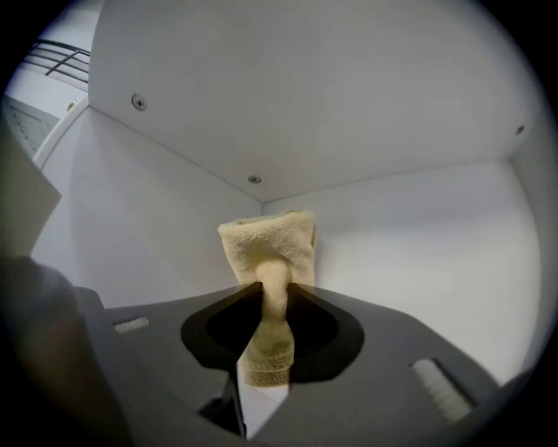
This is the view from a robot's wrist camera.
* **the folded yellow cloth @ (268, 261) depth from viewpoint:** 4.0 inches.
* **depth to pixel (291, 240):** 3.8 inches.
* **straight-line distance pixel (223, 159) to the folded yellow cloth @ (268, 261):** 4.0 inches.
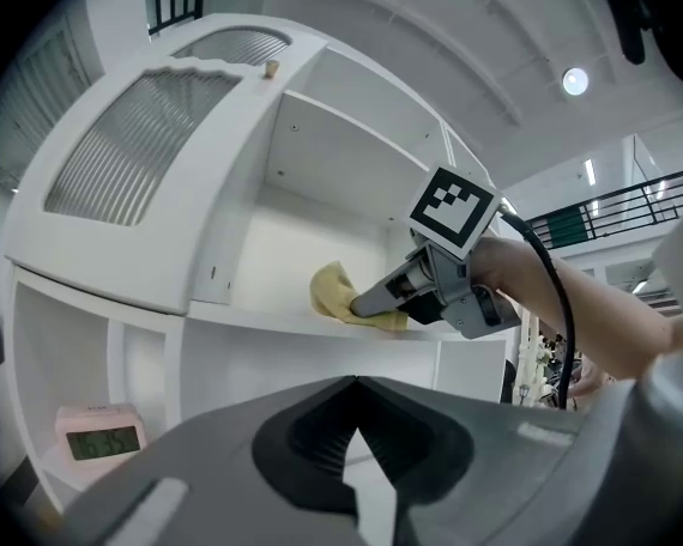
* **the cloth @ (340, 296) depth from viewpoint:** 8.9 inches.
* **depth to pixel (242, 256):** 14.7 inches.
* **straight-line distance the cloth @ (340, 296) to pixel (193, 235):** 6.7 inches.
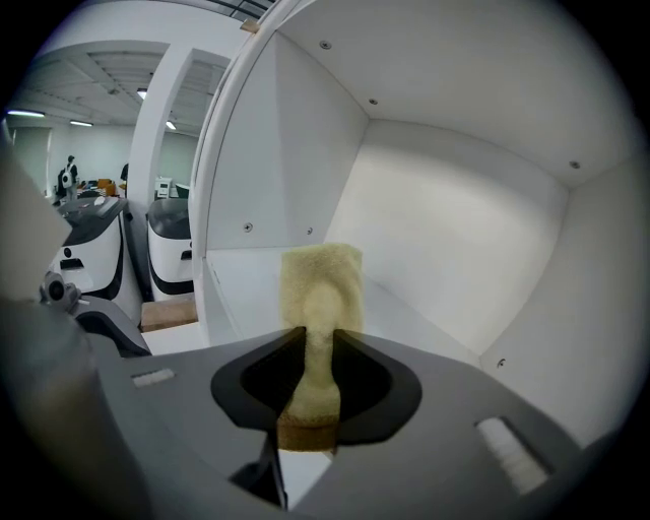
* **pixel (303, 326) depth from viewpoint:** 4.2 inches.
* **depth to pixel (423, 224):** 8.7 inches.
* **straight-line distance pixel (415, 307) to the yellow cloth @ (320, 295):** 8.3 inches.
